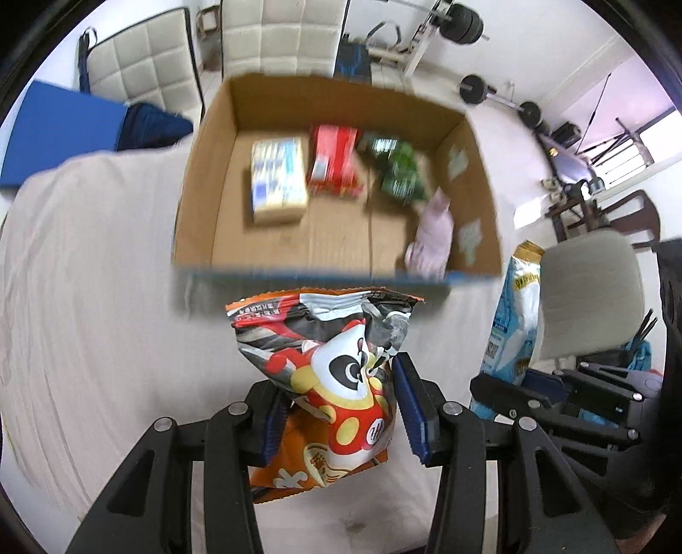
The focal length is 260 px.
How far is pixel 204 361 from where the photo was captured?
27.2cm

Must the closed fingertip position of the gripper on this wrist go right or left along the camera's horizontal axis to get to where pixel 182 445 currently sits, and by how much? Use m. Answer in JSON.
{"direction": "left", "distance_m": 0.050}

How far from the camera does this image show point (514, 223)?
1.374 ft

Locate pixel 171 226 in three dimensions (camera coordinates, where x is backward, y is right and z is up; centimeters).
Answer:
(-28.8, -22.8, 8.2)

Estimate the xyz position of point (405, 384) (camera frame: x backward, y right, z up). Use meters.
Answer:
(-0.090, 0.023, -0.035)

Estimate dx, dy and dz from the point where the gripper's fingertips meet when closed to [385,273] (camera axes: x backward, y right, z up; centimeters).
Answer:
(-20.5, 5.5, 5.4)

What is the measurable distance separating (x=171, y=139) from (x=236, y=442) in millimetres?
893

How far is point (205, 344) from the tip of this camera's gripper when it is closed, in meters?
0.221

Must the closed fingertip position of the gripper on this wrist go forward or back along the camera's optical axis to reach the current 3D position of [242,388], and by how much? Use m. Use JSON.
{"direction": "forward", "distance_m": 0.146}

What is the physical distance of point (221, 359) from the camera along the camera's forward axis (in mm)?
277

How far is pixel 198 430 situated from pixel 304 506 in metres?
0.312

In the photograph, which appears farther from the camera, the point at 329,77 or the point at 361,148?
the point at 361,148

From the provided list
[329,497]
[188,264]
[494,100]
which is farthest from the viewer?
[494,100]

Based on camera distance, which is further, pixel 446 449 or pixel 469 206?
pixel 469 206

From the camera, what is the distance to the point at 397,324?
0.103m

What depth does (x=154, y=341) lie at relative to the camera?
0.260 metres

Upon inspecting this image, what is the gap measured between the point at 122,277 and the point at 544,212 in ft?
7.591

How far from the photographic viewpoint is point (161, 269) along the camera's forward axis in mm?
277

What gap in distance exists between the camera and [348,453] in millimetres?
80

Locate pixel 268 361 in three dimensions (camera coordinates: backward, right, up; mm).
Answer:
(-78, -24, -23)

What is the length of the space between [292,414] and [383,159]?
32.9cm

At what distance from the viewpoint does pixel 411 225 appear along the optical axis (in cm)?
35.4

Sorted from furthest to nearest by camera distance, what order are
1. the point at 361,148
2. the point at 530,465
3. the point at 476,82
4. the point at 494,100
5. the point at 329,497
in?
the point at 494,100
the point at 476,82
the point at 361,148
the point at 329,497
the point at 530,465

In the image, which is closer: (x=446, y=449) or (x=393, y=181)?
(x=446, y=449)

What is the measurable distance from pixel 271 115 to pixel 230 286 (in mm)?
253

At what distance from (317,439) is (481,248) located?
28.2 centimetres

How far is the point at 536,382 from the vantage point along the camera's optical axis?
0.336ft
